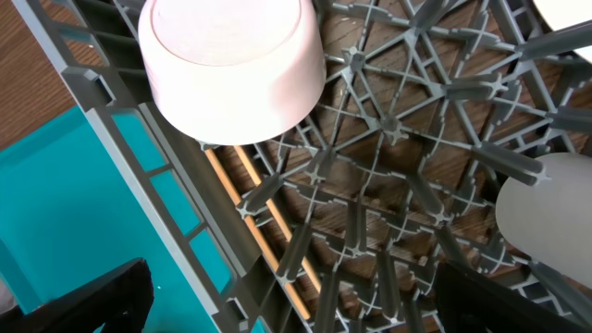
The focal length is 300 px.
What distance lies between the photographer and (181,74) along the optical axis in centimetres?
14.9

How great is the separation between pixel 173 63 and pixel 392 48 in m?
0.162

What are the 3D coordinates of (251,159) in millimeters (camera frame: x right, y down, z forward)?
(-36, -5, 256)

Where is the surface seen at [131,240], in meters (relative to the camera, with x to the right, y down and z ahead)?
(-0.181, 0.084, 0.334)

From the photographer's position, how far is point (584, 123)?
0.190 m

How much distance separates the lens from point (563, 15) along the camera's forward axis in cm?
17.9

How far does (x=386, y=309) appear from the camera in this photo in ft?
0.634

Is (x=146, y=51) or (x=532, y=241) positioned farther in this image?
(x=532, y=241)

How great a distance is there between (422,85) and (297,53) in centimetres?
12.3

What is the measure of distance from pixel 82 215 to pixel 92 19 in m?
0.222

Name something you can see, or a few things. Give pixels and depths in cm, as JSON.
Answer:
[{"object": "upturned white bowl", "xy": [232, 65], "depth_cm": 14.6}]

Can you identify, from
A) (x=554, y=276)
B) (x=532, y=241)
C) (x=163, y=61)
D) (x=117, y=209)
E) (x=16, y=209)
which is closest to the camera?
(x=163, y=61)

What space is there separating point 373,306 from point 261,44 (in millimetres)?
223

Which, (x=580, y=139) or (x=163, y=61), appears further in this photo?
(x=580, y=139)

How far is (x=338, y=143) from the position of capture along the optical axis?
0.253 m

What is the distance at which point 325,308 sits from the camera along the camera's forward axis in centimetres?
23.3

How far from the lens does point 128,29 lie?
0.867ft

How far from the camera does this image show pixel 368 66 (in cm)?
22.9
